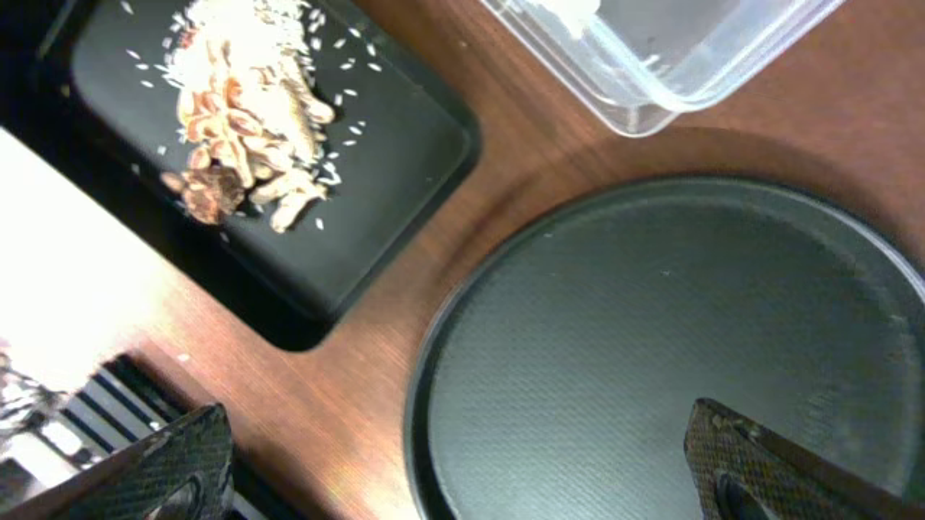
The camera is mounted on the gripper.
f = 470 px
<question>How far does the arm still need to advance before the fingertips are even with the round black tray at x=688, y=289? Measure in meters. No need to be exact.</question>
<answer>Roughly 0.20 m.</answer>
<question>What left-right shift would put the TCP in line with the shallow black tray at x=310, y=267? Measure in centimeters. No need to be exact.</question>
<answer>For the shallow black tray at x=310, y=267: 10 cm left.</answer>
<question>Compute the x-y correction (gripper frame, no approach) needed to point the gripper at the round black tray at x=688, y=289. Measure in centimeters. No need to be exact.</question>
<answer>The sideways and vertical offset from the gripper's axis to the round black tray at x=688, y=289 is 15 cm right and 8 cm down.</answer>
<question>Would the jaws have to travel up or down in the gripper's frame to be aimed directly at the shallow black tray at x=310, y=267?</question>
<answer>For pointing at the shallow black tray at x=310, y=267, the required vertical shift in the gripper frame is down.</answer>
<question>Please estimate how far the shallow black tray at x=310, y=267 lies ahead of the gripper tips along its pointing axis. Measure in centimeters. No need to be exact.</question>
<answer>Approximately 21 cm.</answer>
